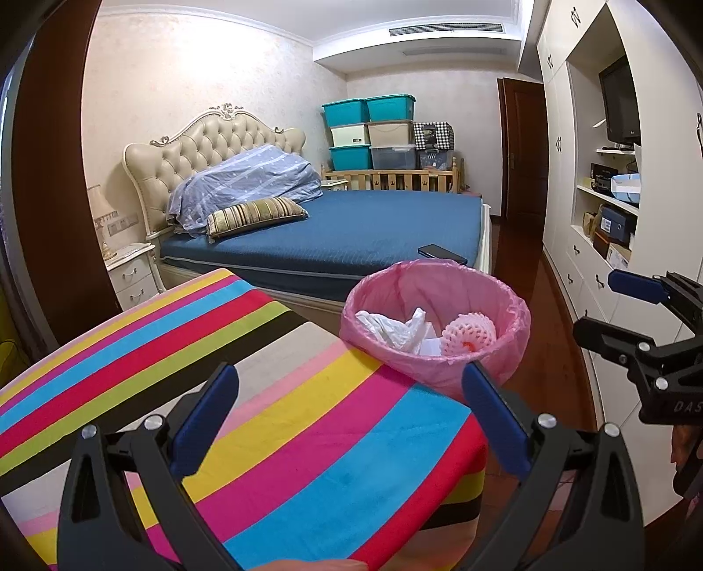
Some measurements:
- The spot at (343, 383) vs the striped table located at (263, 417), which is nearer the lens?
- Should be the striped table located at (263, 417).
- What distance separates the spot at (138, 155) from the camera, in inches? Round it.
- Around 49 inches.
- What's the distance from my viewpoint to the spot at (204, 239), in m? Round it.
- Somewhere near 1.35 metres.
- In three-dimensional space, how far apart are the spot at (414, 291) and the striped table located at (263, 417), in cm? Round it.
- Estimated: 32 centimetres.
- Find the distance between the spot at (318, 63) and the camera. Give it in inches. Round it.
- Around 112 inches.
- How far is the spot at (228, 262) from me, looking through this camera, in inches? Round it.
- Around 47 inches.
